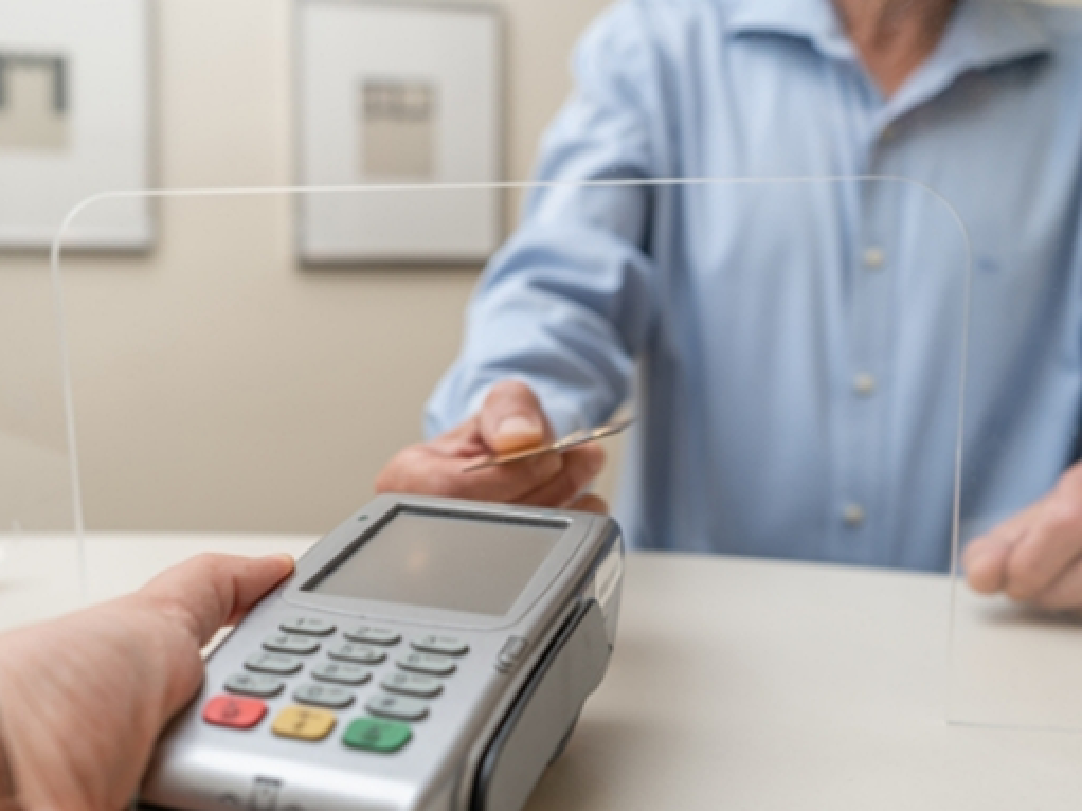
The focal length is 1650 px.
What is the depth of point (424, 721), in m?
0.495
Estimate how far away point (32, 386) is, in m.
0.709
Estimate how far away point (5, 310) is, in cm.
71.8
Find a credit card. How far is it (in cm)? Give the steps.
Location: (551, 445)
Opposite edges: (464, 471), (632, 424)
Size in the image = sqrt((632 - 464)^2 + (471 - 424)^2) = 174 px
Physical size ≈ 6.9 cm
Distance from the camera = focal length * physical size / size in the image = 1650 * 6.9 / 174 = 65.4 cm
